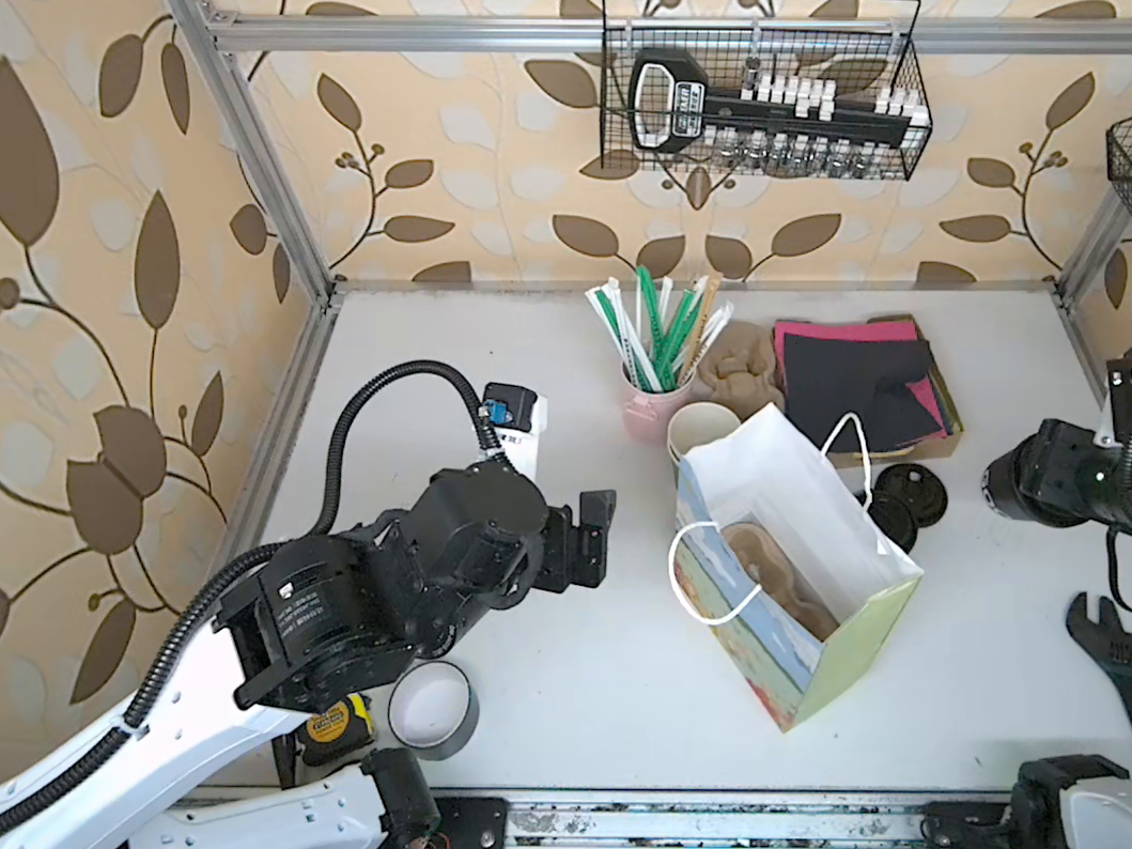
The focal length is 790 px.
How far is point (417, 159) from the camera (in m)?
1.094
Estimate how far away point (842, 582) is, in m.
0.803
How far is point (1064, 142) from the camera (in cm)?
106.1
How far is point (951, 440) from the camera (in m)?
1.002
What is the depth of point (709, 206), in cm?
115.2
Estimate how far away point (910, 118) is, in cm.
84.2
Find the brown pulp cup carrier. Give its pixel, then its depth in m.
(768, 562), 0.905 m
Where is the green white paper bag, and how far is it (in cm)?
(801, 579), 87.6 cm
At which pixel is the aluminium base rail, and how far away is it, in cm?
(482, 843), 75.0 cm
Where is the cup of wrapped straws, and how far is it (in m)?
(657, 334), 0.990 m
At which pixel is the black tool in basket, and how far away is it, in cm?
(670, 104), 85.7 cm
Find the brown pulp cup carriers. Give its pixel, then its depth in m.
(741, 375), 1.048 m
